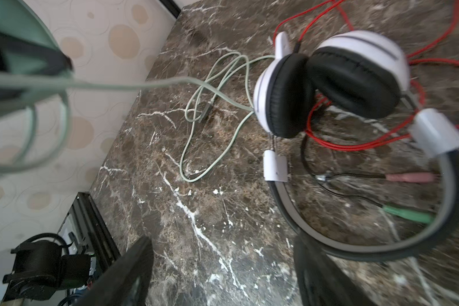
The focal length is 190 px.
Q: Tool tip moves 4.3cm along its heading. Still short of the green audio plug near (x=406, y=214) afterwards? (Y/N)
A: Y
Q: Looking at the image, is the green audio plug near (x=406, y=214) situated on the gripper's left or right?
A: right
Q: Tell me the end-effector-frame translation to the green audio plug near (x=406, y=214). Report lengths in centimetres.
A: 17.6cm right, 6.0cm down, 6.9cm forward
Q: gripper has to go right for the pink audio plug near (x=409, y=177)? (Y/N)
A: Y
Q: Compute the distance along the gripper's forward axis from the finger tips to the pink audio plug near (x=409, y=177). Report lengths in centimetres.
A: 9.1cm
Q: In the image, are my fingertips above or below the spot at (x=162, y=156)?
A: below
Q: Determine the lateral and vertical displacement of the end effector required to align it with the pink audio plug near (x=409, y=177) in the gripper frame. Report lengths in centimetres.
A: 18.7cm right, 3.6cm down
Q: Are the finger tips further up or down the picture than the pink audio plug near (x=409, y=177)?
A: down
